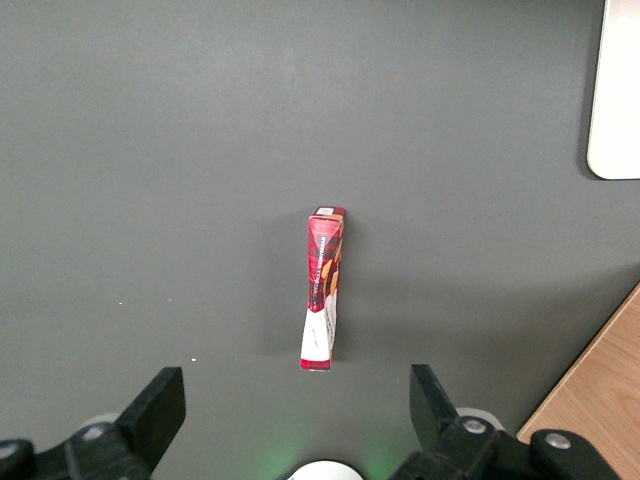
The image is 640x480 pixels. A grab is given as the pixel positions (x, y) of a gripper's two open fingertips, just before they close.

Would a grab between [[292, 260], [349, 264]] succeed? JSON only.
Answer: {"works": true}

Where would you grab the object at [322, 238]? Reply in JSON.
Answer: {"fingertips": [[302, 288], [333, 290]]}

